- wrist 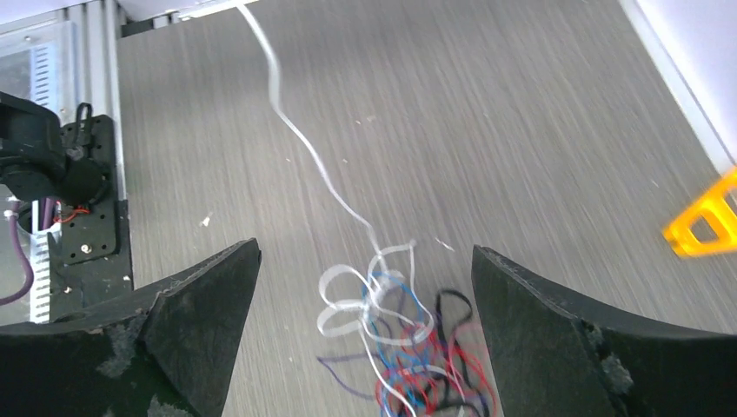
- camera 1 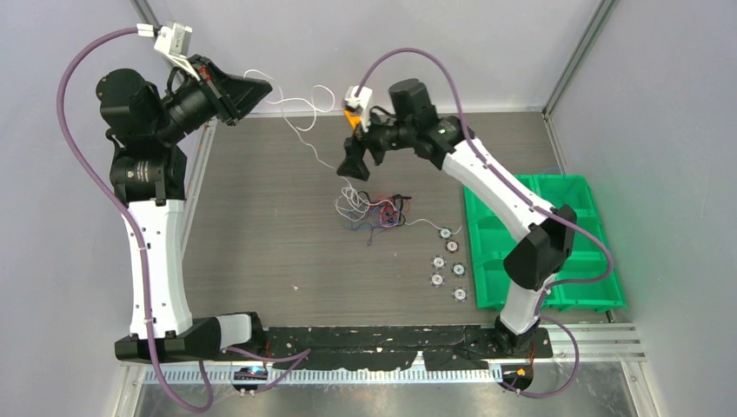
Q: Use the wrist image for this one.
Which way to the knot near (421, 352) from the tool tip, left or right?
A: Right
